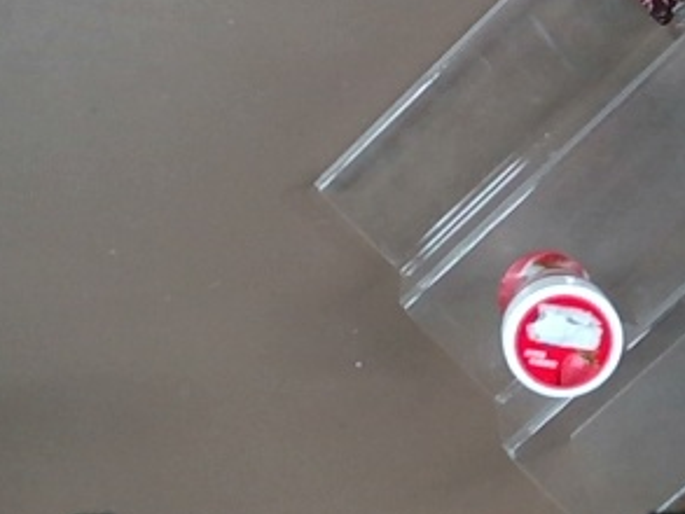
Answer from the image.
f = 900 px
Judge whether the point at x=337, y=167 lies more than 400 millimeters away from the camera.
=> Yes
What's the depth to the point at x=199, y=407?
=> About 619 millimeters
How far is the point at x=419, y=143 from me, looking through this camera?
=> About 563 millimeters
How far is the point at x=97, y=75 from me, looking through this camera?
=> About 580 millimeters
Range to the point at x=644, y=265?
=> About 556 millimeters
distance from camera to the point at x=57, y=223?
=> About 604 millimeters
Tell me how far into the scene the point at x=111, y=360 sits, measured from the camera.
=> About 619 millimeters
